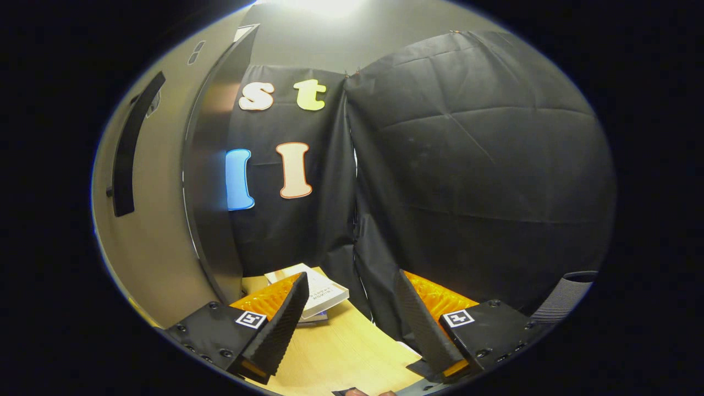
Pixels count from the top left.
Between point column 423, row 222 and point column 381, row 205, the one more in the foreground is point column 423, row 222.
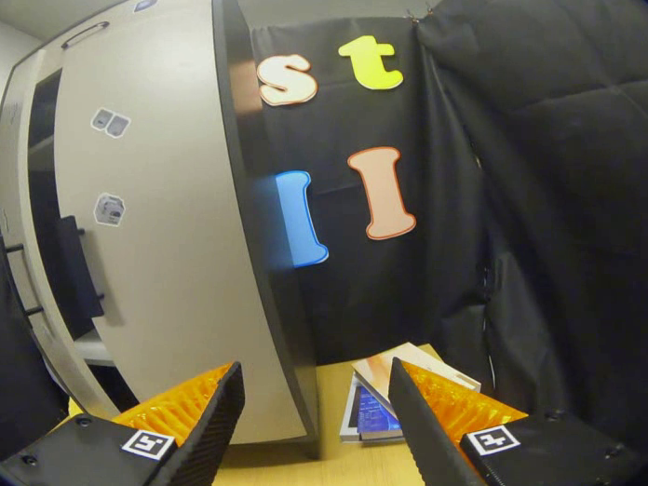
Between point column 398, row 178 and point column 286, row 310, the one more in the foreground is point column 286, row 310.
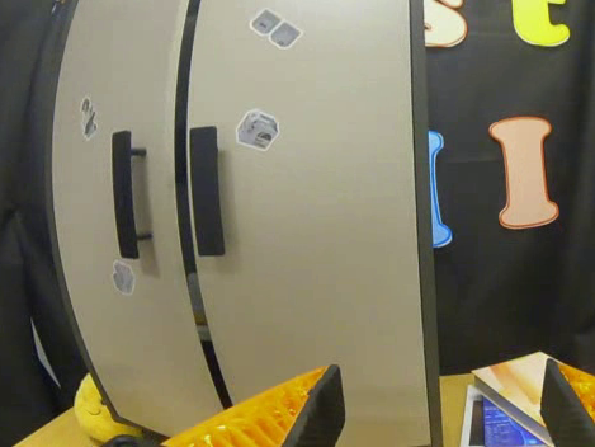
Between point column 362, row 127 and point column 458, row 334, the one more in the foreground is point column 362, row 127.
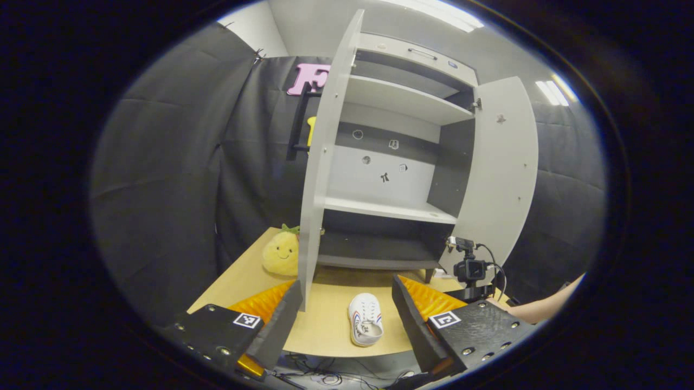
Between point column 218, row 257 and the wooden counter at column 246, row 271, the one more in the foreground is the wooden counter at column 246, row 271.
